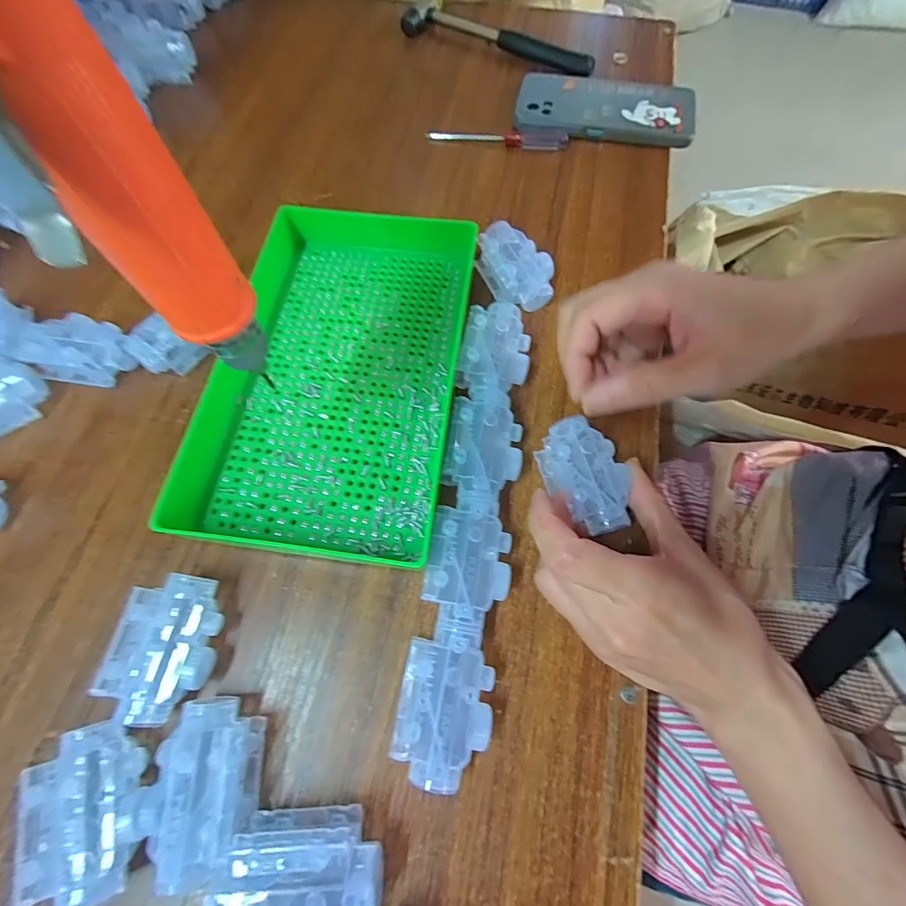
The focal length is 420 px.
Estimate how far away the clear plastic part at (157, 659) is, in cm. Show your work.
Edge pixels: (195, 576), (129, 727)
Real size ≈ 8.7 cm
Size in pixels = sqrt((195 - 129)^2 + (727 - 576)^2) = 165 px
Distance = focal length * real size / size in pixels = 420 * 8.7 / 165 = 22.1 cm
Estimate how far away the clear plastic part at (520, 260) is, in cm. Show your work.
Edge pixels: (508, 222), (508, 302)
Real size ≈ 6.1 cm
Size in pixels = 302 - 222 = 80 px
Distance = focal length * real size / size in pixels = 420 * 6.1 / 80 = 32.0 cm
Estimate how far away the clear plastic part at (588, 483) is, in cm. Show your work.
Edge pixels: (549, 429), (630, 525)
Real size ≈ 7.6 cm
Size in pixels = sqrt((630 - 549)^2 + (525 - 429)^2) = 126 px
Distance = focal length * real size / size in pixels = 420 * 7.6 / 126 = 25.3 cm
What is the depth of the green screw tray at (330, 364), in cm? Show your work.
Edge pixels: (337, 209), (282, 552)
Real size ≈ 23.1 cm
Size in pixels = sqrt((337 - 282)^2 + (552 - 209)^2) = 347 px
Distance = focal length * real size / size in pixels = 420 * 23.1 / 347 = 28.0 cm
